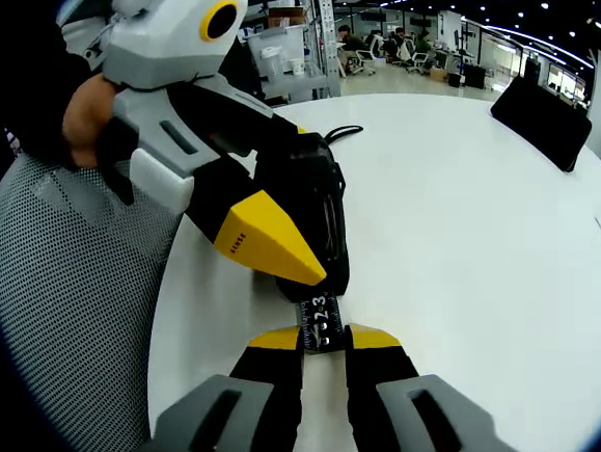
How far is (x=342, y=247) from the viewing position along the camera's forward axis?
0.364 feet

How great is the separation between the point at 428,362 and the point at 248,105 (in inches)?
8.08

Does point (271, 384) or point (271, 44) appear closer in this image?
point (271, 384)

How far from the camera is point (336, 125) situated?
1.016ft

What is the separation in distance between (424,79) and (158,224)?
4410 millimetres

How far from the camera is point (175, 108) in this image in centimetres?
9.9

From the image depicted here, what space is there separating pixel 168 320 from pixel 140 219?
111 mm

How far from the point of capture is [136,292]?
16.1 cm

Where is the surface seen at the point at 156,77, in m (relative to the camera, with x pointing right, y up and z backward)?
(-0.079, 0.078, -0.078)

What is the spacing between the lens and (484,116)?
0.977 ft

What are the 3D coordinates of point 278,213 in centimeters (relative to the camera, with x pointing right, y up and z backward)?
(-0.9, 0.5, -9.5)

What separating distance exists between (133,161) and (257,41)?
1076mm

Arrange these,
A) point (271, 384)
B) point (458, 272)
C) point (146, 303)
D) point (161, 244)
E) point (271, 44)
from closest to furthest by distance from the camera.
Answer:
point (271, 384) < point (458, 272) < point (146, 303) < point (161, 244) < point (271, 44)

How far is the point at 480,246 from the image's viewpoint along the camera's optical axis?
13.6 centimetres

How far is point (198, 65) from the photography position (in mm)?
105

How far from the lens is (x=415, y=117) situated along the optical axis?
0.302m

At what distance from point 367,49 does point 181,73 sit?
469.1 cm

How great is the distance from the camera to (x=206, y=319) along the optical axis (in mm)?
142

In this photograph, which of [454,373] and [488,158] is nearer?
[454,373]

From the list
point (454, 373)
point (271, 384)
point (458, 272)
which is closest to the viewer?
point (271, 384)

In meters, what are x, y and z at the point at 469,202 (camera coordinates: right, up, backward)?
(0.164, 0.023, -0.167)

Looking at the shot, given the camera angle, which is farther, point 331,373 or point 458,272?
point 458,272

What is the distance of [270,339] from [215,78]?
0.578 feet
